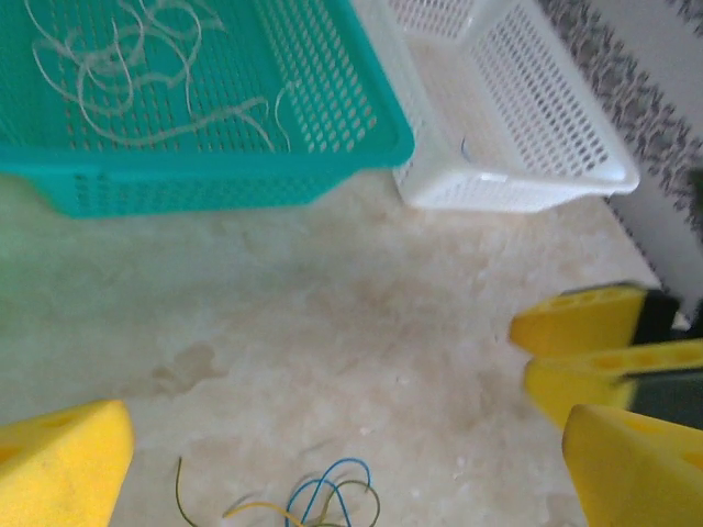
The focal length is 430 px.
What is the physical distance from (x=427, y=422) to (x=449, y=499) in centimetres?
5.4

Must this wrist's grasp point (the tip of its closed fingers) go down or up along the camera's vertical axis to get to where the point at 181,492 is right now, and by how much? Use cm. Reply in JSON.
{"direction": "down", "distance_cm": 9.4}

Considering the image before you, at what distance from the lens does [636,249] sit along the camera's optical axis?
0.574m

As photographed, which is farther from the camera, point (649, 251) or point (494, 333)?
point (649, 251)

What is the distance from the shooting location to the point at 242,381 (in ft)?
0.936

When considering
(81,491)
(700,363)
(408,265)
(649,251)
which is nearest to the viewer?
(81,491)

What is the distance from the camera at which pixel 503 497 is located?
325 millimetres

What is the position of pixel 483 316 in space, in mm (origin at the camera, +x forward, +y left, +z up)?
(402, -130, -46)

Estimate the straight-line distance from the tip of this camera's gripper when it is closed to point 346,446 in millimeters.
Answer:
219

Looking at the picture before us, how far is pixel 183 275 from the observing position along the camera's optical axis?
0.989 feet

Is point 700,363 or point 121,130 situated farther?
point 121,130

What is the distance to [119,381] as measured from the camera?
0.838ft

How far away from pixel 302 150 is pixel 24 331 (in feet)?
0.807

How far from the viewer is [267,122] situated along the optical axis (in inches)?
15.46

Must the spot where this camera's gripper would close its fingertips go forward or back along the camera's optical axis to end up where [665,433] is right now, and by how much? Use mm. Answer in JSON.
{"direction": "back", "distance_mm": 17}

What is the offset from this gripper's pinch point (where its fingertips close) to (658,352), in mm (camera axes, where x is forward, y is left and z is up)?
(56, -109, 4)

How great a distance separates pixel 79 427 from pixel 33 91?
1.010 ft

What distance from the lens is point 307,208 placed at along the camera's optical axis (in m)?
0.373

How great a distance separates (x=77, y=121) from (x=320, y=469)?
300mm

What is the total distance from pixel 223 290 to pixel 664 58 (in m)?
0.655

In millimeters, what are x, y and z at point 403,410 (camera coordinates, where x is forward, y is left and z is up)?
(324, -45, -107)

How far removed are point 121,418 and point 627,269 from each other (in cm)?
61.1

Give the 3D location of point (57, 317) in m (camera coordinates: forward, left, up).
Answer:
(0.257, 0.172, -0.030)

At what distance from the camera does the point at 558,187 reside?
361mm

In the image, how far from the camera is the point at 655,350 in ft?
0.497

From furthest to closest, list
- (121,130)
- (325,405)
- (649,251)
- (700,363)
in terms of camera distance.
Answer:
(649,251) → (121,130) → (325,405) → (700,363)

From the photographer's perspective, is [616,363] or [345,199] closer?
[616,363]
